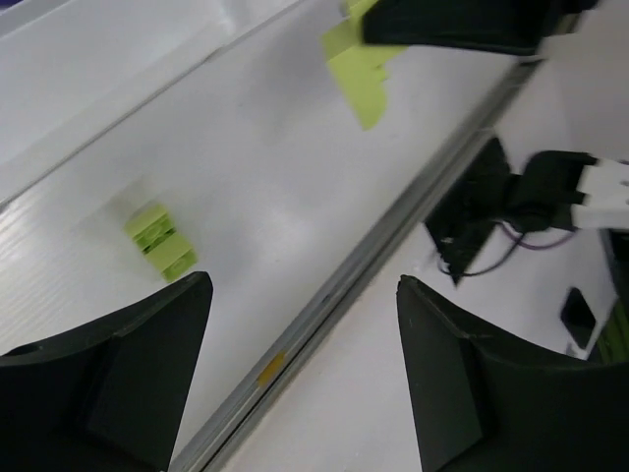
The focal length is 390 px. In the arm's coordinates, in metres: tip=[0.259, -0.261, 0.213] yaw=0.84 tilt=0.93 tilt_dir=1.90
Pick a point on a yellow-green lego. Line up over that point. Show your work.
Yellow-green lego: at (151, 230)
Where the gripper would land: (182, 239)
Error right in the image ~ -0.022 m
Error up in the image ~ 0.008 m
Image right, in the arm's axes = (cos(yaw), sin(yaw)) = (cos(0.84), sin(0.84)) = (0.667, 0.745)
Image up, in the arm's axes = (-sin(yaw), cos(yaw)) = (-0.745, 0.667)
Move = error right * image right + error up * image up = -0.022 * (0.667, 0.745) + 0.008 * (-0.745, 0.667) = (-0.021, -0.011) m
New position = tip + move = (0.259, -0.261) + (-0.021, -0.011) = (0.238, -0.272) m
Distance to move = sqrt((-0.021)**2 + (-0.011)**2) = 0.024 m
Lined up already (within 0.02 m)? 0.024 >= 0.02, so no
